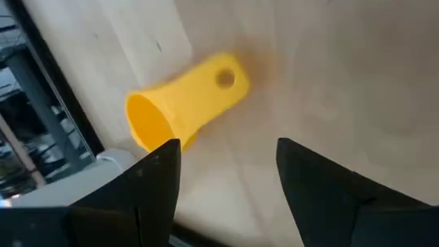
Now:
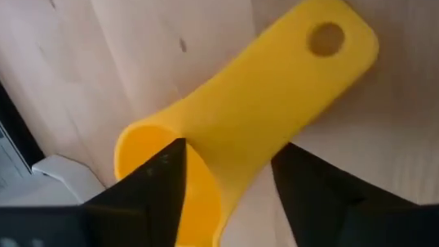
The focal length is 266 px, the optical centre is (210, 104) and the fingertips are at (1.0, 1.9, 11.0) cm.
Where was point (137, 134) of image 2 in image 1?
[136, 100]
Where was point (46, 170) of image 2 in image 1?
[104, 155]
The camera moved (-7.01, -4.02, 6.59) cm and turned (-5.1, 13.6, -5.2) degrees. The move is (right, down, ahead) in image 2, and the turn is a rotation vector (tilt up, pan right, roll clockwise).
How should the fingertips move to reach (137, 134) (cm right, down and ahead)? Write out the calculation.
Same point in image 1: (136, 100)
Lens distortion: small
With the camera's turn undone = (136, 100) rotated by (5.1, -13.6, 5.2) degrees = (63, 64)
Parallax in x = 63 - 137 = -74 px
Pixels from centre = 63 - 210 = -147 px
Depth = (focal length * move right - pixels from centre * move ahead) / parallax = (266 * (-7.01) - (-147) * 6.59) / (-74) = (-1864.66 - (-968.73)) / (-74) = -895.93 / (-74) = 12.1 cm
Right of the camera = (x - centre x) * depth / focal length = (137 - 210) * 12.1 / 266 = -3.3 cm
Down from the camera = (y - centre y) * depth / focal length = (134 - 104) * 12.1 / 266 = 1.4 cm
Offset = (right, down, depth) - fingertips = (-3.3, 1.4, 12.1) - (1.0, 1.9, 11.0) = (-4.3, -0.5, 1.1) cm
Between the fingers? maybe
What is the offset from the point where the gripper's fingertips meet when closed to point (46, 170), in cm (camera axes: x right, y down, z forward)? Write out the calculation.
Same point in image 1: (104, 155)
Lens distortion: small
With the camera's turn undone = (104, 155) rotated by (5.1, -13.6, 5.2) degrees = (20, 122)
Parallax in y = 122 - 170 = -48 px
Pixels from centre = 122 - 104 = 18 px
Depth = (focal length * move down - pixels from centre * move ahead) / parallax = (266 * (-4.02) - 18 * 6.59) / (-48) = (-1069.32 - 118.62) / (-48) = -1187.94 / (-48) = 24.7 cm
Right of the camera: about -15.4 cm
Down from the camera: about 6.2 cm
Offset = (right, down, depth) - fingertips = (-15.4, 6.2, 24.7) - (1.0, 1.9, 11.0) = (-16.4, 4.3, 13.7) cm
Between the fingers? no
